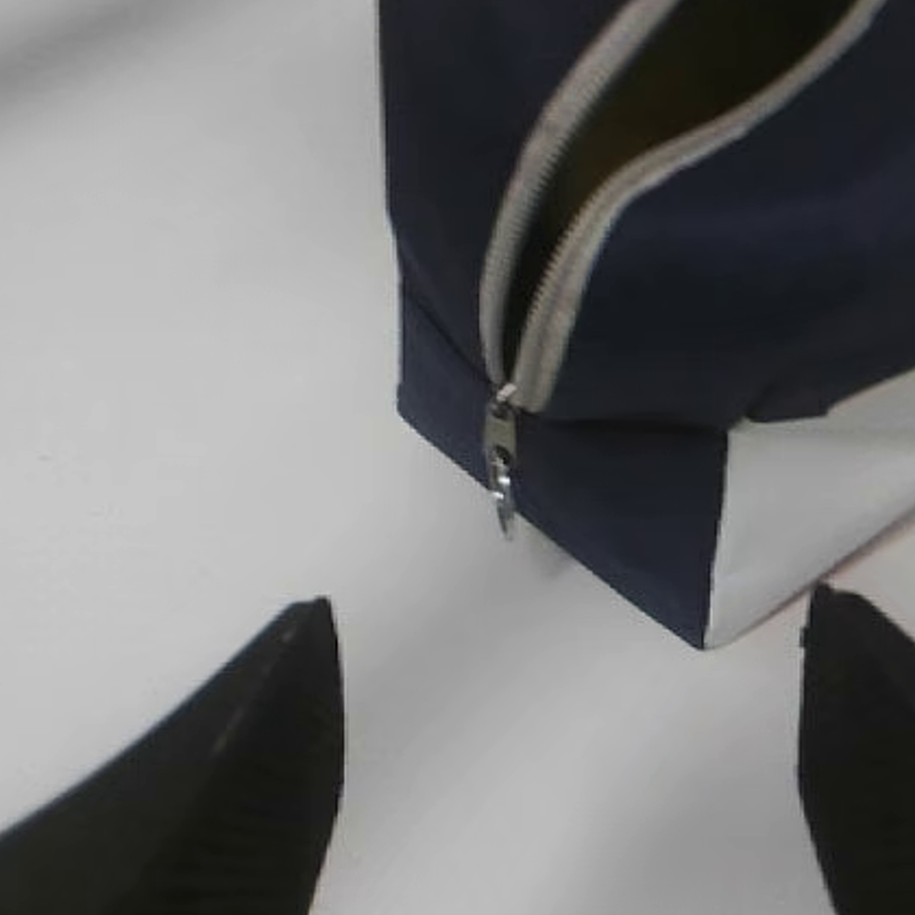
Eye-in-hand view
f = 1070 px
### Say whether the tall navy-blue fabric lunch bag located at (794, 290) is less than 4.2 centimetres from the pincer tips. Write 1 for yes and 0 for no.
0

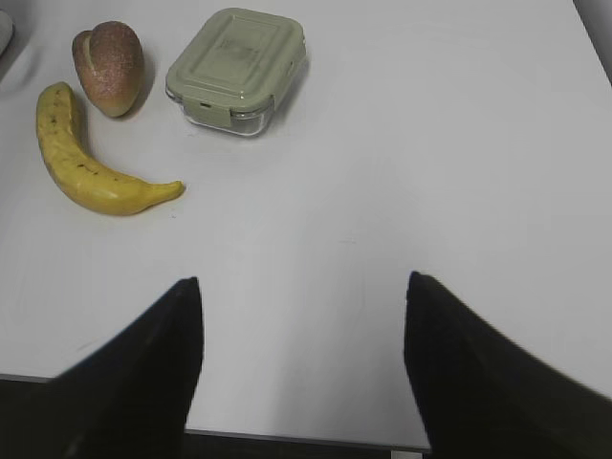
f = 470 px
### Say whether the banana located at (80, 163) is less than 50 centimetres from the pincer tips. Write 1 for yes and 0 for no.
1

